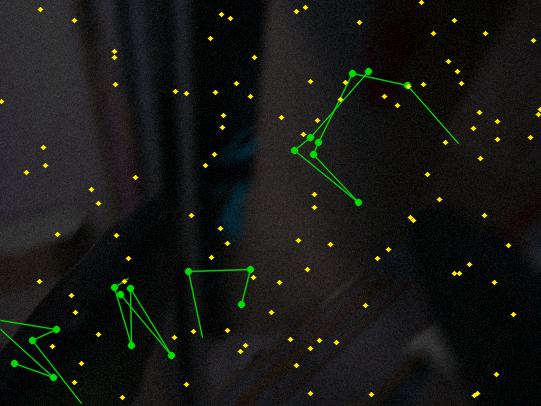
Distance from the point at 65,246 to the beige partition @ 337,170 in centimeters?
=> 96.7 cm
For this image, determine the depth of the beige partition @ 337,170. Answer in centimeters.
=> 50.3 cm
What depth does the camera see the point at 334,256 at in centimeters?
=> 61.2 cm
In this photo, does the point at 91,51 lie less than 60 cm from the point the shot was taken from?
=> No
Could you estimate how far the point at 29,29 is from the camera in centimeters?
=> 90.7 cm
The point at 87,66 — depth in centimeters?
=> 97.4 cm
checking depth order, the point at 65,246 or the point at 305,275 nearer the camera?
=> The point at 305,275
